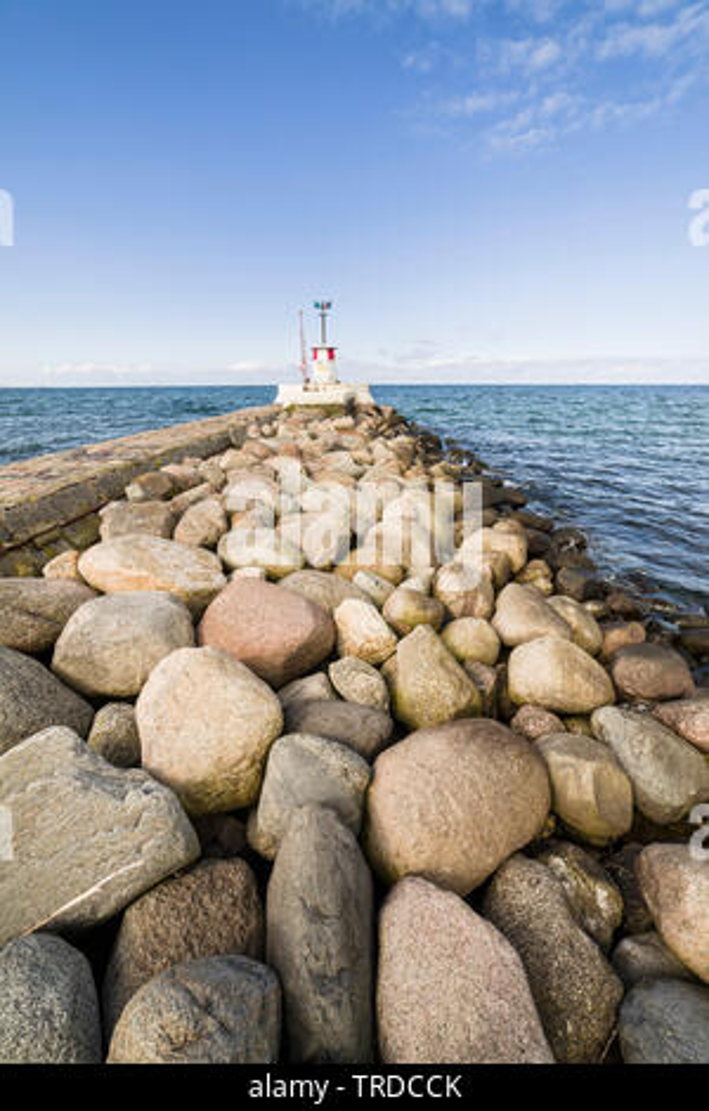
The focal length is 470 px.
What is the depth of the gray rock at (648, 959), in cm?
183.2
